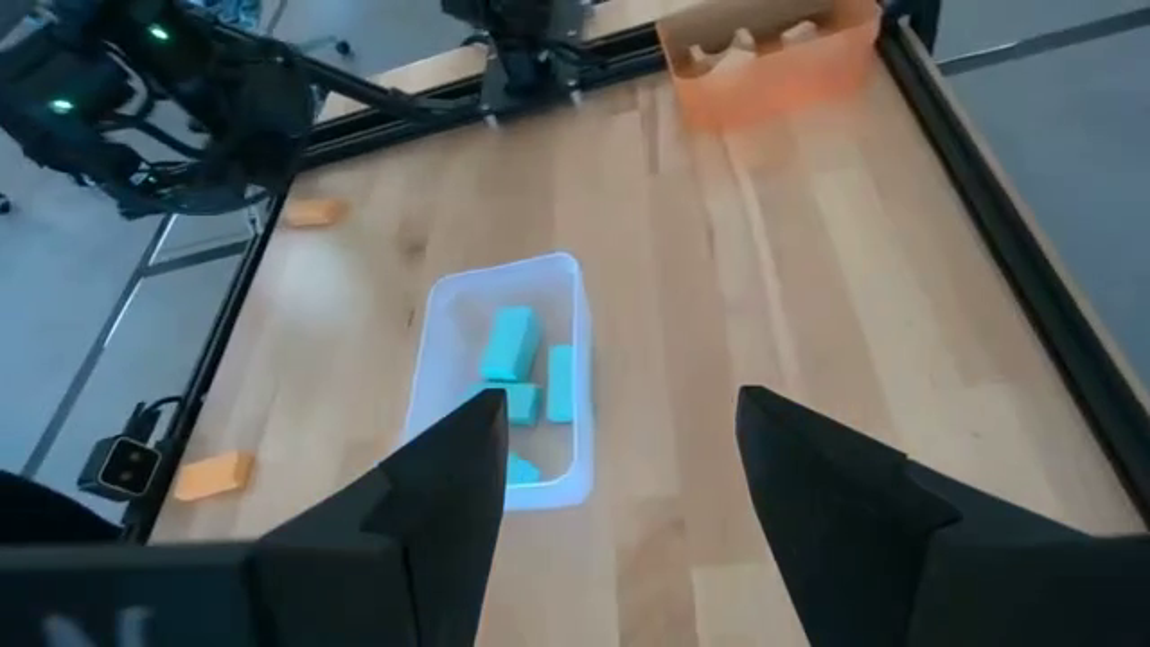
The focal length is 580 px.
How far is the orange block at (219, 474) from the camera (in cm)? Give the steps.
True size ~ 7.2 cm
Edge pixels: (176, 486), (252, 465)
Size in the image = sqrt((252 - 176)**2 + (486 - 465)**2) = 79 px
Distance = focal length * true size / size in the image = 580 * 7.2 / 79 = 52.9 cm
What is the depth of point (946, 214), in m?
0.455
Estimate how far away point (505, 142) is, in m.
0.687
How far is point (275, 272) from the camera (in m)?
0.682
